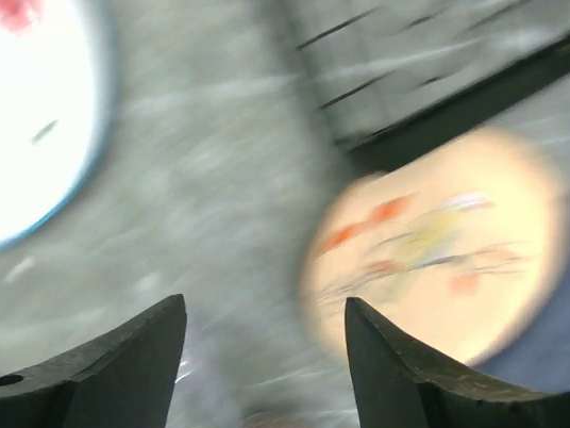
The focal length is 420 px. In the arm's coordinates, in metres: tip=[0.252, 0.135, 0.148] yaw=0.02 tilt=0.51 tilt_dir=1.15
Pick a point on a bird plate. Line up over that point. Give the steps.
Bird plate: pixel (453, 242)
Going straight down, the gripper lands at: (222, 197)
Gap right in the image ≈ 0.176 m
Gap up in the image ≈ -0.047 m
Image right, in the arm's axes = (cos(yaw), sin(yaw)) = (cos(0.02), sin(0.02)) = (1.000, 0.020)
Image up, in the arm's axes = (-sin(yaw), cos(yaw)) = (-0.020, 1.000)
Move = gap right * image right + gap up * image up = 0.176 * (1.000, 0.020) + (-0.047) * (-0.020, 1.000) = (0.177, -0.043) m
New position = tip + move = (0.252, 0.135) + (0.177, -0.043) = (0.429, 0.092) m
Distance to move = sqrt(0.177^2 + (-0.043)^2) = 0.182 m
Lined up before the move (within 0.02 m)? 0.182 >= 0.02, so no
